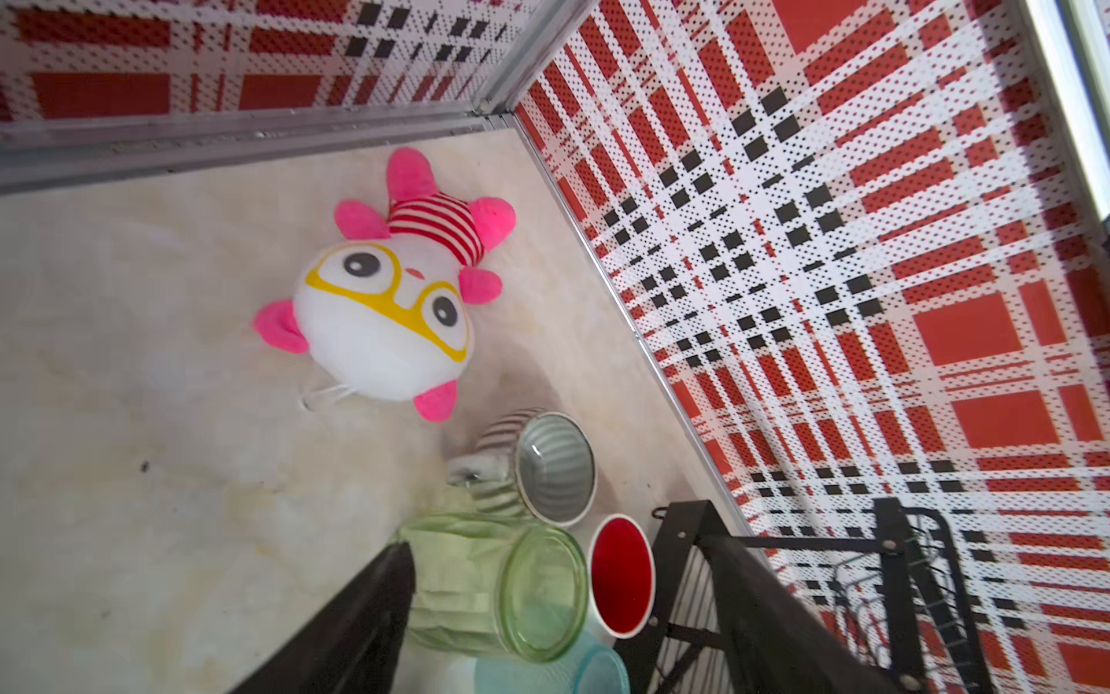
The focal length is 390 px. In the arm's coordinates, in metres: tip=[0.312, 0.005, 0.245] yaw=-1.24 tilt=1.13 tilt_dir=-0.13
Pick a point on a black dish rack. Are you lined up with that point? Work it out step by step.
Black dish rack: at (899, 594)
Where the gripper would land if lowered vertically: (307, 561)
Gap right in the picture ≈ 0.322 m
Gap up in the picture ≈ -0.020 m
Picture right, in the arm's axes = (cos(yaw), sin(yaw)) = (cos(-1.24), sin(-1.24)) = (0.325, -0.946)
Picture up, in the arm's axes = (-sin(yaw), cos(yaw)) = (0.946, 0.325)
Move = gap right × picture right + gap up × picture up = 0.322 × (0.325, -0.946) + (-0.020) × (0.946, 0.325) = (0.086, -0.311) m
Target = tip + move = (0.312, 0.005) + (0.086, -0.311) = (0.398, -0.306) m
Length of the move = √(0.086² + (-0.311)²) = 0.323 m
Lined up (within 0.02 m)? 0.323 ≥ 0.02, so no
